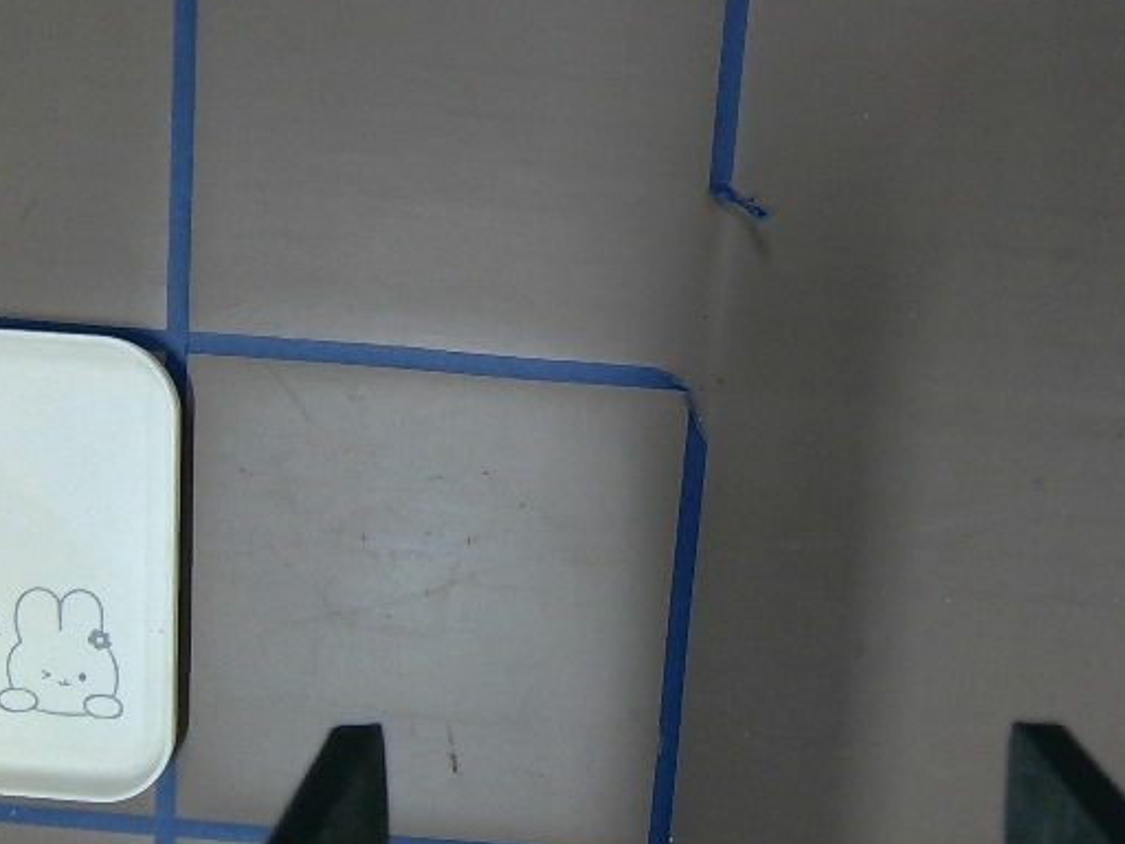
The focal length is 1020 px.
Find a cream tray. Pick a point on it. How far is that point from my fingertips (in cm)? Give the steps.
Where the fingertips would meet: pixel (706, 743), depth ≈ 16.0 cm
Cream tray: pixel (49, 506), depth ≈ 47.2 cm
Forward = object depth - fingertip depth = 47.2 - 16.0 = 31.2 cm
Right of the fingertips ≈ -28.0 cm
Down from the fingertips ≈ 0.2 cm
Total distance = √(forward² + right² + down²) = √(31.2² + (-28.0)² + 0.2²) = 41.9 cm
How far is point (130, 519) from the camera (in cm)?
47.2
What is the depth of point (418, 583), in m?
0.478
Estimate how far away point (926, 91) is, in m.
0.449
